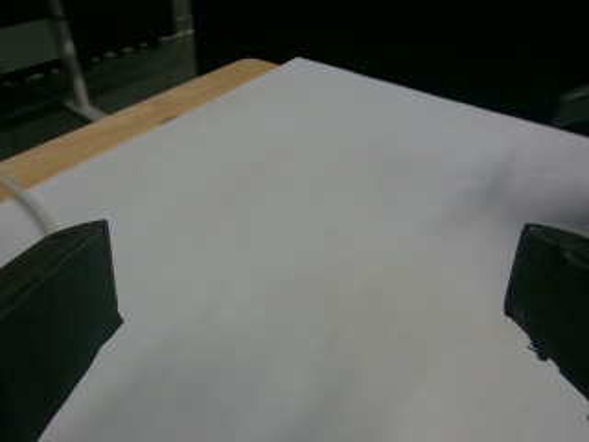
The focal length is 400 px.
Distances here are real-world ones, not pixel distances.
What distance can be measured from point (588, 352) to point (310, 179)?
0.32m

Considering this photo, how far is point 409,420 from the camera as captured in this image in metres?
0.22

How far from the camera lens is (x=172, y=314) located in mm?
260

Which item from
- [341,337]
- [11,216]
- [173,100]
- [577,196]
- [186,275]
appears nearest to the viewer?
[341,337]

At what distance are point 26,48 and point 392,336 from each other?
5.607 feet

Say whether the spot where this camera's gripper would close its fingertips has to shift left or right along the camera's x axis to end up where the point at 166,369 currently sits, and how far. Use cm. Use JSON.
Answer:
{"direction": "left", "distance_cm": 7.9}

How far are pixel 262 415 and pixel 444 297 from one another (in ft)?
0.50

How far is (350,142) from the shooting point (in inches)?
17.43

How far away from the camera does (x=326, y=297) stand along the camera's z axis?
0.922 feet

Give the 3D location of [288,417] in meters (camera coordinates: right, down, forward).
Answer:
(-0.004, 0.107, 0.218)

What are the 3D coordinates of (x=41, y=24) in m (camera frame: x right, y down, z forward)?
(-0.932, -0.723, 1.412)

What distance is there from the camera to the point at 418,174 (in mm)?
405

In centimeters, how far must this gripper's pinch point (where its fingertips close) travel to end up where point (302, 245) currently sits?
20.4

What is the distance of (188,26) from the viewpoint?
232.4 cm

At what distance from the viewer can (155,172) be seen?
14.78 inches

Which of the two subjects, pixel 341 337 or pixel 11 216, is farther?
pixel 11 216

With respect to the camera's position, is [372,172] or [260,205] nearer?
[260,205]

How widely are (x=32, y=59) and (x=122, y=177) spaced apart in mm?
1469

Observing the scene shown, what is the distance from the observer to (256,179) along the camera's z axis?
0.38m

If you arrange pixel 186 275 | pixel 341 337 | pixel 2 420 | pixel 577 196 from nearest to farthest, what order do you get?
pixel 2 420 < pixel 341 337 < pixel 186 275 < pixel 577 196

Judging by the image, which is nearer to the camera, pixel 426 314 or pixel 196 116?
pixel 426 314

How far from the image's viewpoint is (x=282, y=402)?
0.734 feet

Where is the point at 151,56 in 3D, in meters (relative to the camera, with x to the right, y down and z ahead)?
(-0.794, -0.918, 2.177)

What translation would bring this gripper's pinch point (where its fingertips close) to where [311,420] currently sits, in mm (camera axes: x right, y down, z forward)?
(6, 101, 104)

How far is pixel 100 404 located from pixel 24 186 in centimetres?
25.9

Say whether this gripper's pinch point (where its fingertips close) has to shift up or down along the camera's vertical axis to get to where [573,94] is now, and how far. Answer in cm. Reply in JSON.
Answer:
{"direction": "up", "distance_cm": 9.9}

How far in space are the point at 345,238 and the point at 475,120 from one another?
0.934 ft
